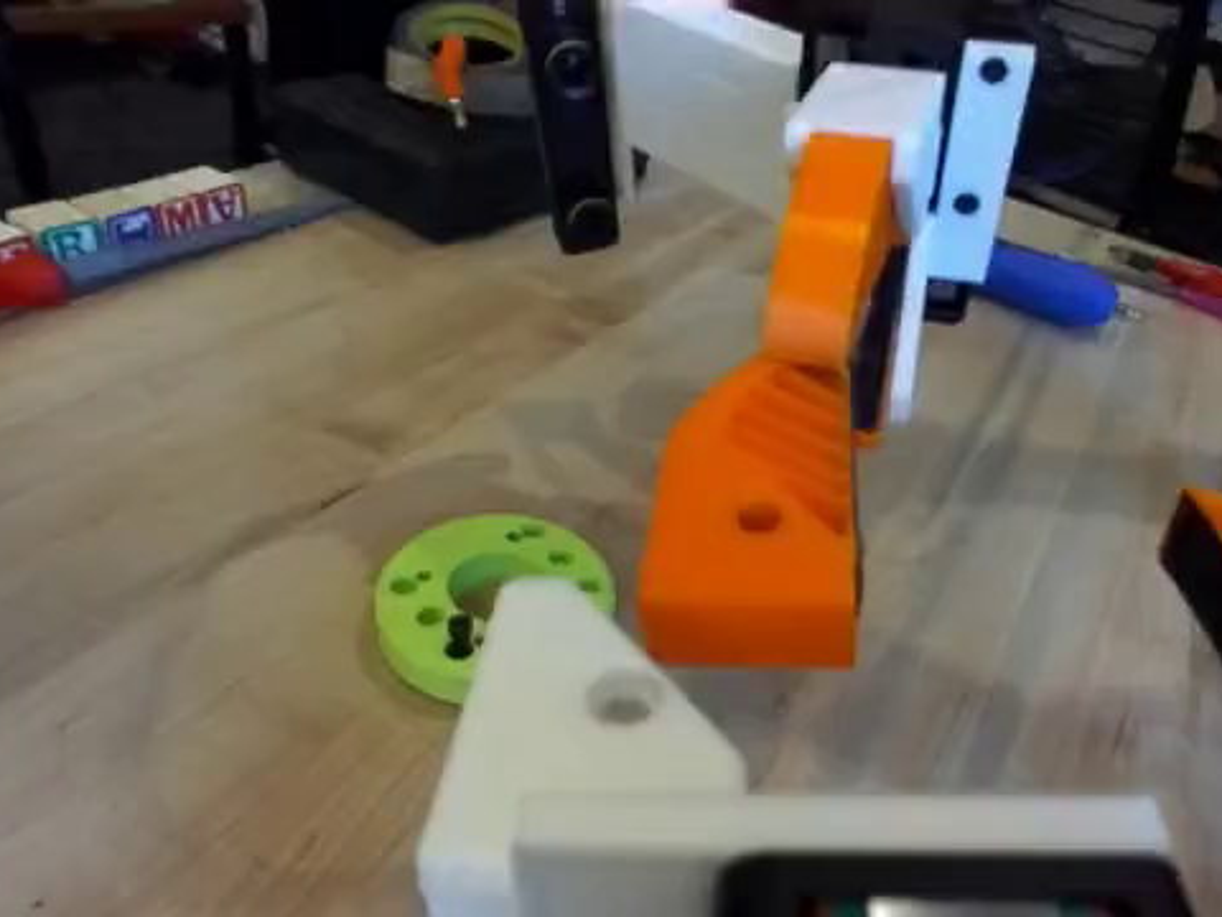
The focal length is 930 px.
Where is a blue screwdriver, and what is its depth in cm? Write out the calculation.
Location: (1052, 281)
Opposite edges: (1039, 317), (1061, 258)
Span in pixels = sqrt((1061 - 1039)^2 + (317 - 258)^2) = 63 px
Physical span: about 4.6 cm
Depth = focal length * physical span / span in pixels = 930 * 4.6 / 63 = 67.9 cm
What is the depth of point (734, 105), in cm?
30.8
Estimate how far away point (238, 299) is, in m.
0.520
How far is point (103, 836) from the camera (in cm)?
27.1
